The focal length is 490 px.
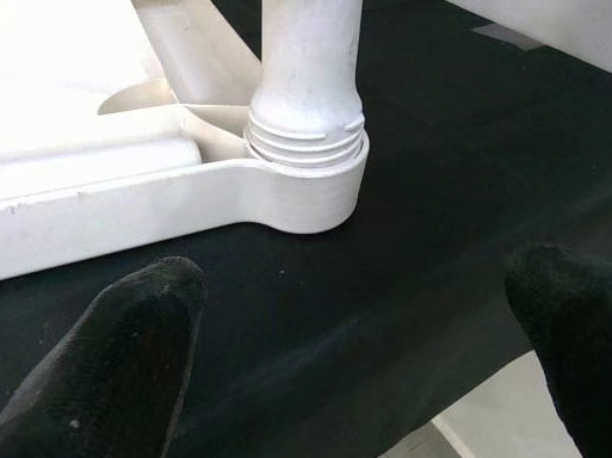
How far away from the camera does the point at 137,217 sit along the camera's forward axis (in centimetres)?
17.7

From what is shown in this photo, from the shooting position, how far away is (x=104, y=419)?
62mm

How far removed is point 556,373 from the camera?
82 millimetres

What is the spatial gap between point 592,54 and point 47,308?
42.5 cm

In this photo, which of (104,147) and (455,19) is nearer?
(104,147)

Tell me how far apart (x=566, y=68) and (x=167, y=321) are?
0.41 meters

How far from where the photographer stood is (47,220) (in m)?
0.16

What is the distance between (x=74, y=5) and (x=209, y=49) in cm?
9.4

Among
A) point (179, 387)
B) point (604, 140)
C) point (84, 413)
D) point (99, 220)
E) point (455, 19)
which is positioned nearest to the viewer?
point (84, 413)

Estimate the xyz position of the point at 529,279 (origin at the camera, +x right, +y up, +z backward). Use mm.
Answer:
(42, -9, -88)

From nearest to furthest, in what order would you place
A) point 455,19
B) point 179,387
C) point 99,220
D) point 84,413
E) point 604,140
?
point 84,413 < point 179,387 < point 99,220 < point 604,140 < point 455,19

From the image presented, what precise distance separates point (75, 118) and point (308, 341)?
5.34 inches

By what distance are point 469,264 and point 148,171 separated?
142mm

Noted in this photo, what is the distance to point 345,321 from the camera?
0.19 metres

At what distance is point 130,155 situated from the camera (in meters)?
0.19

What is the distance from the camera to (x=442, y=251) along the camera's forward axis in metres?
0.22

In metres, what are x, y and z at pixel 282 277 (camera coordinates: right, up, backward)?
(-0.009, -0.019, -0.196)

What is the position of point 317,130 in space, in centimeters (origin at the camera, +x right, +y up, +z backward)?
(0.5, 3.8, -18.5)

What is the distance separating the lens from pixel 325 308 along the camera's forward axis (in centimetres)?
19.0

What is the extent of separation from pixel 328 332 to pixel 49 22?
0.28 m

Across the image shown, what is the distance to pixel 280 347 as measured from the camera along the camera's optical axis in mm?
177

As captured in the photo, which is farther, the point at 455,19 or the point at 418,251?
the point at 455,19

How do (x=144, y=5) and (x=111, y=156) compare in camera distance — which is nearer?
(x=111, y=156)
